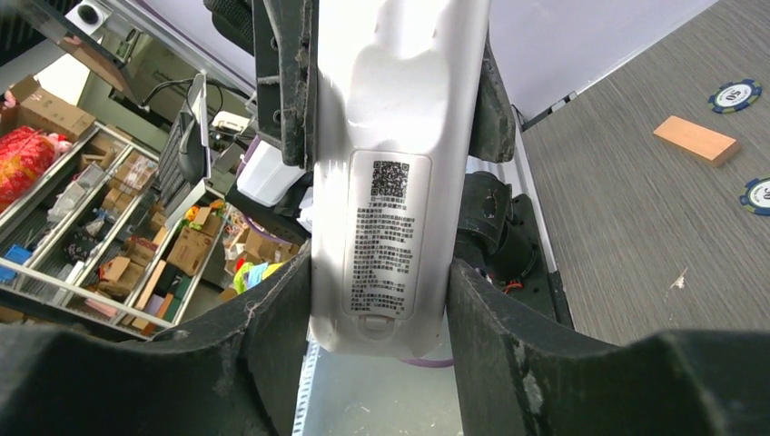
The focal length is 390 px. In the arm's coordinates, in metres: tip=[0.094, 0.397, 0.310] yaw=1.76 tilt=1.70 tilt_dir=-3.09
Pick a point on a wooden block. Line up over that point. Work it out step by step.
Wooden block: at (704, 143)
Going straight down, the gripper lands: below the picture
Gap right in the picture ≈ 0.164 m
Gap up in the picture ≈ 0.228 m
Picture right, in the arm's axes = (cos(yaw), sin(yaw)) = (cos(1.76), sin(1.76)) = (-0.188, 0.982)
Picture up, in the arm's axes = (-sin(yaw), cos(yaw)) = (-0.982, -0.188)
Move = gap right · picture right + gap up · picture up = 0.164 · (-0.188, 0.982) + 0.228 · (-0.982, -0.188) = (-0.255, 0.118) m
New position = tip + move = (0.094, 0.397) + (-0.255, 0.118) = (-0.161, 0.515) m
Distance to move = √((-0.255)² + 0.118²) = 0.281 m
Lined up already (within 0.02 m)? 0.281 ≥ 0.02, so no
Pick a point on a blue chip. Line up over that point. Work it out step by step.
Blue chip: at (736, 94)
Going straight down, the gripper lands: below the picture
Gap right in the picture ≈ 0.214 m
Gap up in the picture ≈ 0.268 m
Picture right, in the arm's axes = (cos(yaw), sin(yaw)) = (cos(1.76), sin(1.76)) = (-0.188, 0.982)
Picture up, in the arm's axes = (-sin(yaw), cos(yaw)) = (-0.982, -0.188)
Move = gap right · picture right + gap up · picture up = 0.214 · (-0.188, 0.982) + 0.268 · (-0.982, -0.188) = (-0.303, 0.160) m
New position = tip + move = (0.094, 0.397) + (-0.303, 0.160) = (-0.209, 0.557) m
Distance to move = √((-0.303)² + 0.160²) = 0.343 m
Lined up already (within 0.02 m)? 0.343 ≥ 0.02, so no
